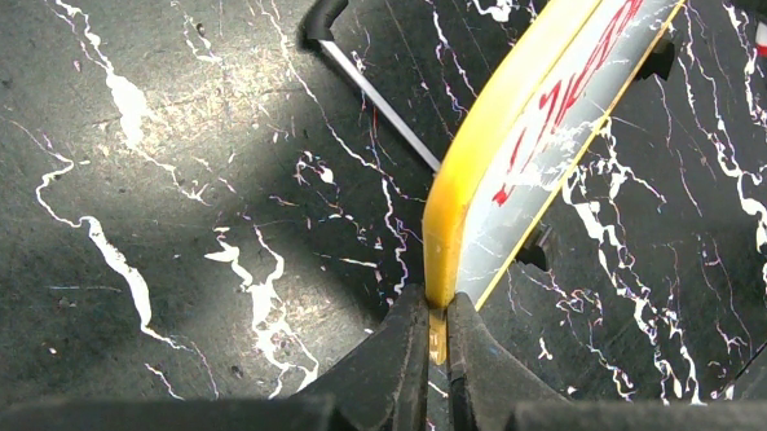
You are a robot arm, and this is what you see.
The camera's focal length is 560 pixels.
Fingertips to the thin metal rod located at x=331, y=49: how far (inches)?
Answer:
6.1 inches
Is the board located at x=529, y=99 inside 5 inches of the manipulator's finger tips? Write 1 for yes and 0 for no.
Answer:
1
